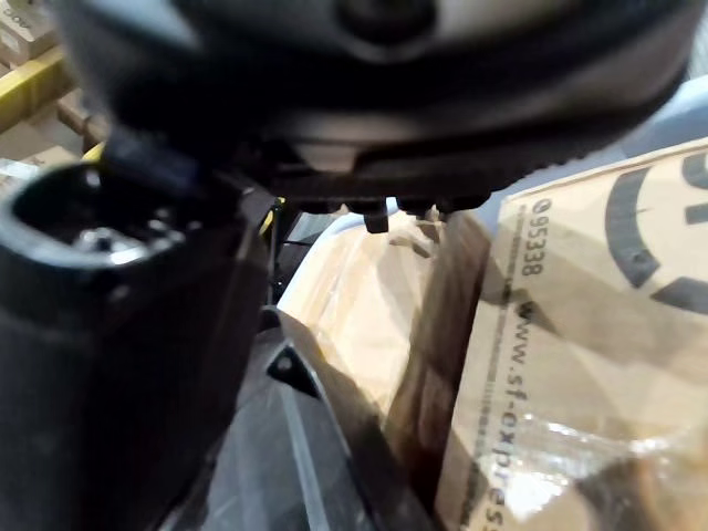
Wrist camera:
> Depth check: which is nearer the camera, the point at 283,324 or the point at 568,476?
the point at 568,476
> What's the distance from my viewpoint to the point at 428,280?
14.8 centimetres
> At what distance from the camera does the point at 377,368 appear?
13.5 centimetres
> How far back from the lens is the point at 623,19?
4.1 centimetres
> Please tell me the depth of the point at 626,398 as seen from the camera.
10.1 centimetres
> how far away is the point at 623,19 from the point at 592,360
10.0 centimetres
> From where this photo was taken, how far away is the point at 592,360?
10.9 centimetres
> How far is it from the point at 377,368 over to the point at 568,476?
6.9 centimetres
